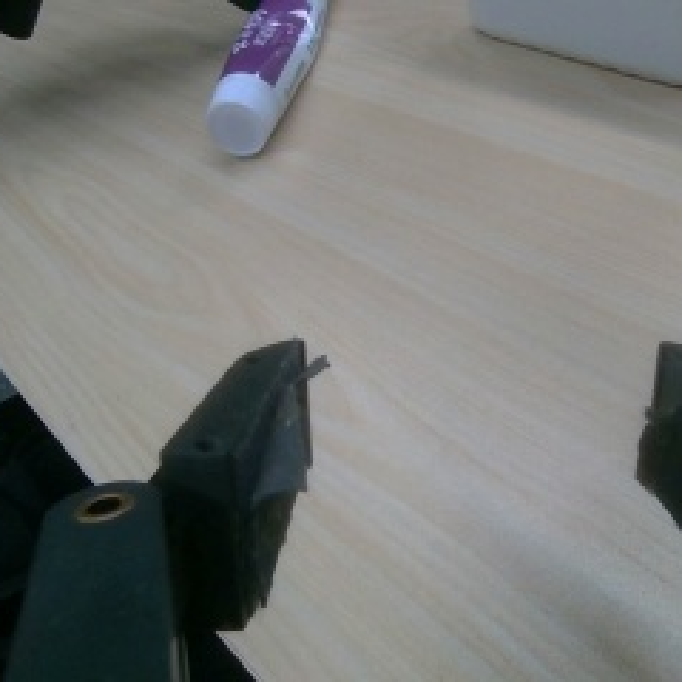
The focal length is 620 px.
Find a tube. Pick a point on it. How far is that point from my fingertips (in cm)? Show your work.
Where the fingertips would meet: pixel (470, 388), depth ≈ 11.2 cm
Tube: pixel (274, 49), depth ≈ 28.6 cm
Forward = object depth - fingertip depth = 28.6 - 11.2 = 17.4 cm
Right of the fingertips ≈ -7.7 cm
Down from the fingertips ≈ -14.5 cm
Distance = sqrt(forward^2 + right^2 + down^2) = sqrt(17.4^2 + (-7.7)^2 + (-14.5)^2) = 23.9 cm
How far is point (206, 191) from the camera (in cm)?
26.8
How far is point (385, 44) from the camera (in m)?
0.325
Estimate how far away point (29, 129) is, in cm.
33.6
